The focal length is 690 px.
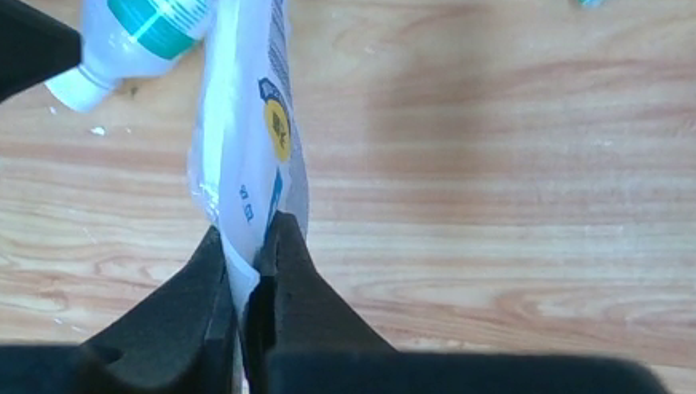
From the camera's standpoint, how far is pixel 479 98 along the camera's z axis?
264 millimetres

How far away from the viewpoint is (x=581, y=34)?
0.254m

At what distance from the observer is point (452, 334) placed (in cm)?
27.8

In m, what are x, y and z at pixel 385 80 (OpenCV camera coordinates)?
(0.014, -0.046, 0.271)

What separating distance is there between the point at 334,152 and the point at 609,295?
0.379 feet

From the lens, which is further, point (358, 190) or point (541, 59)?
point (358, 190)

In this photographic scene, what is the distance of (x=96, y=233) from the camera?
0.308 metres

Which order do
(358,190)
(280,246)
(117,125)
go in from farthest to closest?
(117,125) → (358,190) → (280,246)

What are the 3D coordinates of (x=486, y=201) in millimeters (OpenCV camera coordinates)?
(52, 1, 269)

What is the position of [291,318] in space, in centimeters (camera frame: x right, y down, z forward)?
(-0.7, 1.5, 8.9)

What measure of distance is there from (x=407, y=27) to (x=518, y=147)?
0.062m

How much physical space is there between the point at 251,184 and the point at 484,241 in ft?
0.524

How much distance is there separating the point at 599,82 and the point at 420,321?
0.372 ft

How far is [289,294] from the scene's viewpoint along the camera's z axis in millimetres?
98

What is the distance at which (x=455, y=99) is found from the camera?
0.266 m

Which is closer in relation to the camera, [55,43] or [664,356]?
[55,43]

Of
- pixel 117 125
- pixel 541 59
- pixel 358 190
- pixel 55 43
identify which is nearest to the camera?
pixel 55 43

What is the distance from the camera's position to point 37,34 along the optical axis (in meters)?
0.189

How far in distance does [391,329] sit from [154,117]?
0.136 m

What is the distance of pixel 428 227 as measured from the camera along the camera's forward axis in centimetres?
27.5

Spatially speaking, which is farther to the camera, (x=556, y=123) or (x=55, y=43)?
(x=556, y=123)

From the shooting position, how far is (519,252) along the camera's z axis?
26.9 centimetres

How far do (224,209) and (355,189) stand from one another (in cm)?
16.0
